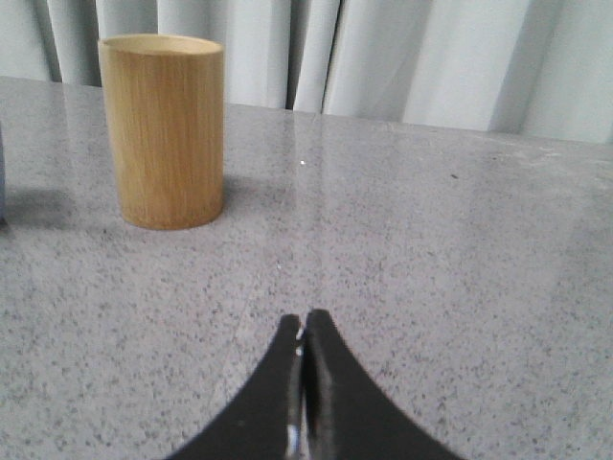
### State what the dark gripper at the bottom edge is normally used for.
Grasping and holding objects.

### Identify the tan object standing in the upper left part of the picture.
It is a round wooden-looking container, like a bamboo cup or holder.

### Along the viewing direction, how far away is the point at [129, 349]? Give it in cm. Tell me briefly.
The depth is 24.5 centimeters.

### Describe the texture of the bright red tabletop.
The tabletop is speckled grey, not red.

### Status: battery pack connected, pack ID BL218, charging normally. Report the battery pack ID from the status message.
BL218

